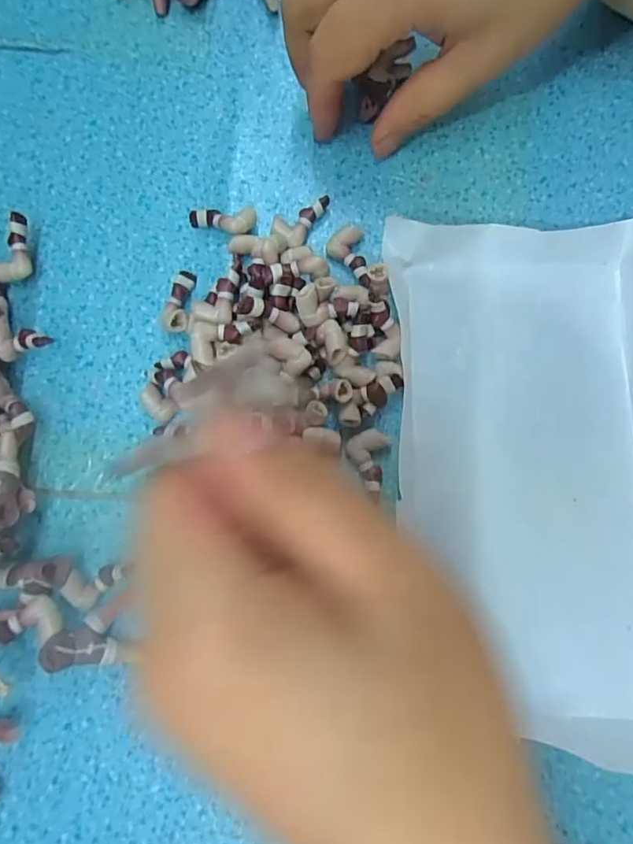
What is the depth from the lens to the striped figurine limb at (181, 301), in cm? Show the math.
Edge pixels: (184, 270), (172, 332)
True span parallel to the image plane ≈ 2.7 cm
Span in pixels = sqrt((184 - 172)^2 + (332 - 270)^2) = 63 px
Focal length ≈ 510 px
Distance from the camera = focal length * true span / span in pixels = 510 * 2.7 / 63 = 21.9 cm
